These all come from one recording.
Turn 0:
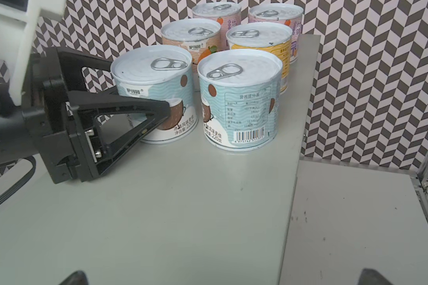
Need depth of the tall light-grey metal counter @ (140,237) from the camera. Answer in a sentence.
The tall light-grey metal counter @ (140,237) has a depth from the camera of 17.8 cm.

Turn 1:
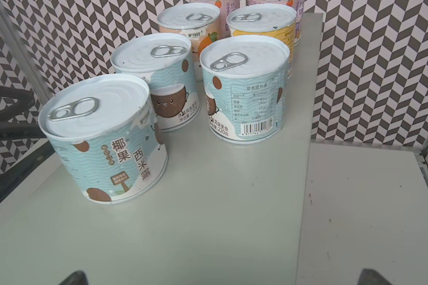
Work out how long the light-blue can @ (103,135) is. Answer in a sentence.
Measured end to end, the light-blue can @ (103,135) is approximately 9.7 cm.

